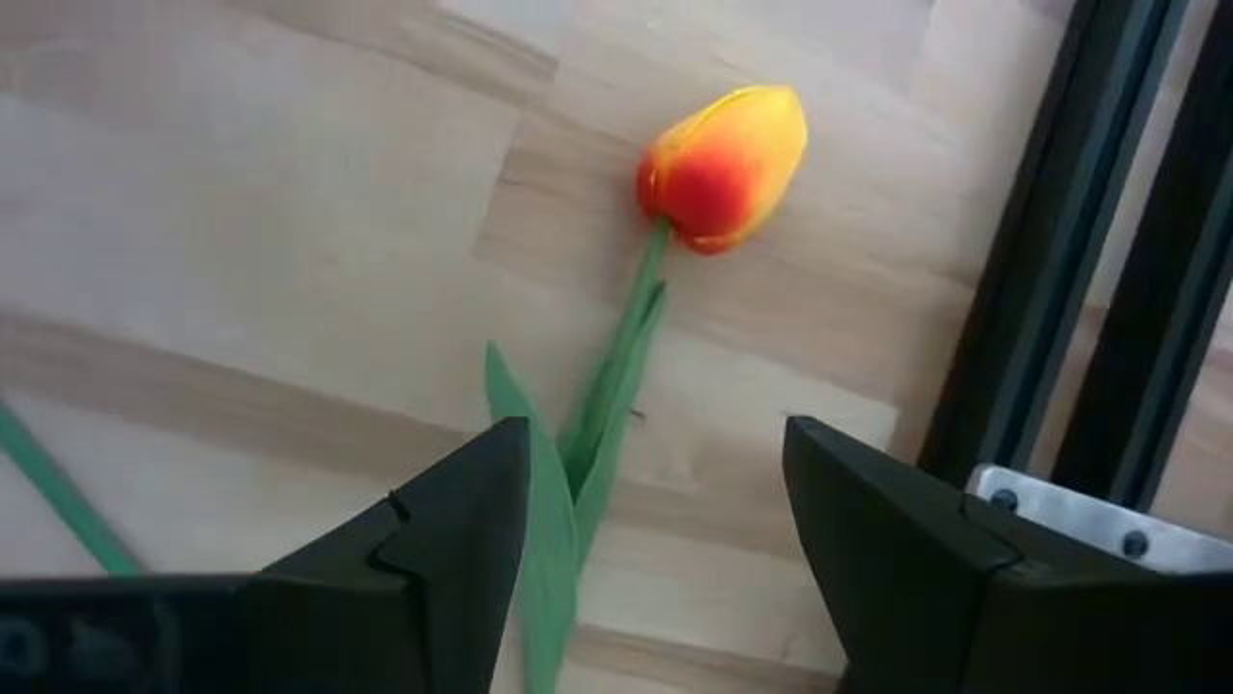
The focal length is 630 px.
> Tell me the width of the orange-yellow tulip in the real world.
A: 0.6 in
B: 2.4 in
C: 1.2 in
C
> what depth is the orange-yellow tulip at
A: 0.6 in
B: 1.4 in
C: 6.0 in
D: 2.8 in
C
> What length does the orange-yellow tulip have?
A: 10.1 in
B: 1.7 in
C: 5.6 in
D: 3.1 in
B
